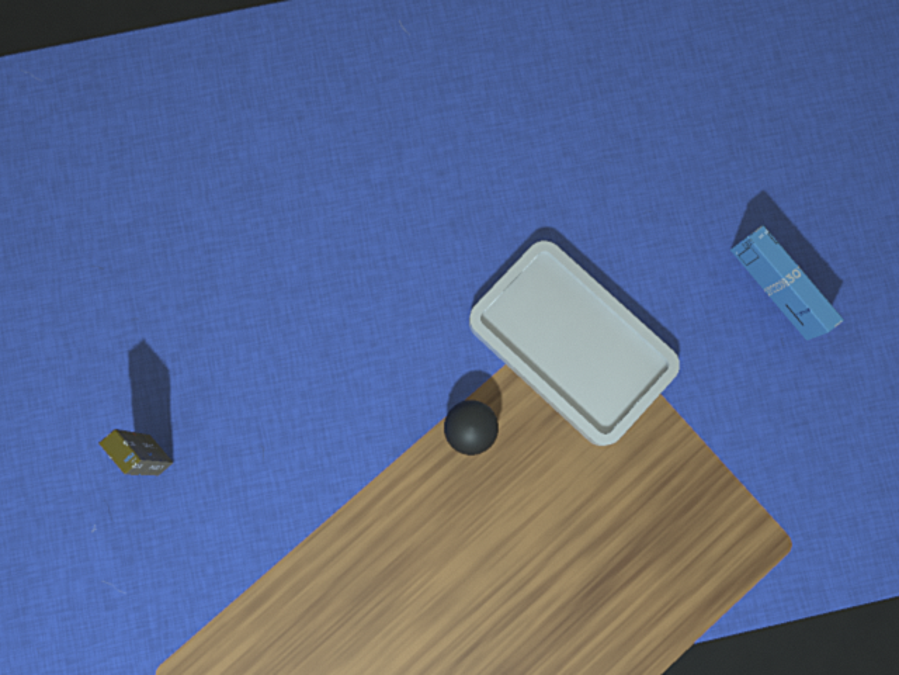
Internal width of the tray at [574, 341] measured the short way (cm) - 7 centimeters
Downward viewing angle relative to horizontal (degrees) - 81°
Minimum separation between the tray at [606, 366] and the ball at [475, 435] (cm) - 3 centimeters
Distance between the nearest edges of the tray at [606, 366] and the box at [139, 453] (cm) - 24 centimeters
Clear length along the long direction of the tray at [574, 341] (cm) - 13 centimeters
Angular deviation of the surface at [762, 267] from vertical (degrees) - 0°
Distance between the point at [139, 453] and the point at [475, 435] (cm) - 23 centimeters
